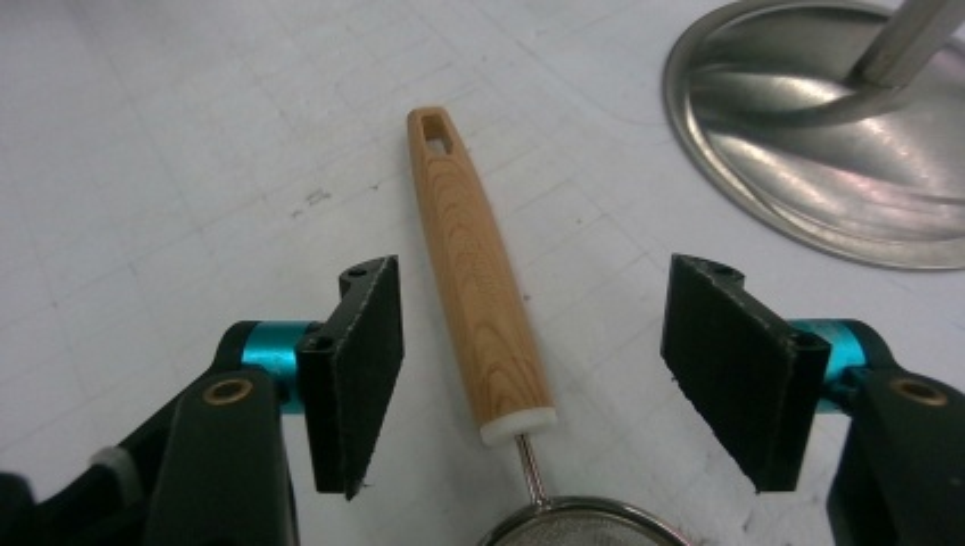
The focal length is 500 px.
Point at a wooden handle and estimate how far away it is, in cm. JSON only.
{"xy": [504, 378], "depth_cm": 12.4}
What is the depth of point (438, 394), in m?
0.14
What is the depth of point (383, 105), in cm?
20.2
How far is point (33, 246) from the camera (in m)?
0.17
